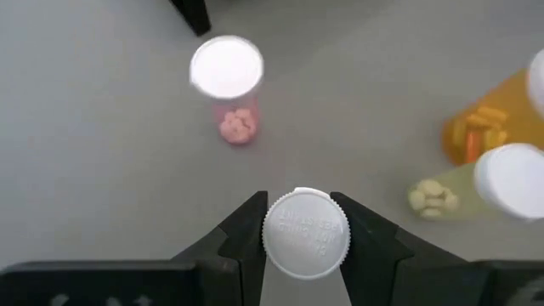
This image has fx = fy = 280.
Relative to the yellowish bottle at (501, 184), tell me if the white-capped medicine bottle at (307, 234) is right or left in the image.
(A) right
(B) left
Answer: (B) left
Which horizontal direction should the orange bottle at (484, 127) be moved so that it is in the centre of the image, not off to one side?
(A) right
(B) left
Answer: (B) left
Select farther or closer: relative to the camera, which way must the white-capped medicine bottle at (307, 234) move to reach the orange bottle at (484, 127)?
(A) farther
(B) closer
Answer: (A) farther
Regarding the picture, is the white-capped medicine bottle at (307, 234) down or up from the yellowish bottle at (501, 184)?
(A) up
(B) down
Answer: (B) down
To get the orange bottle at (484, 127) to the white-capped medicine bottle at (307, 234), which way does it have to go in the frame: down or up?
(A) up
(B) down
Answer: (B) down
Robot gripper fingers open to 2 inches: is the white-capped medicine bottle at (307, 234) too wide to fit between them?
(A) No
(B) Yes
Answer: (A) No
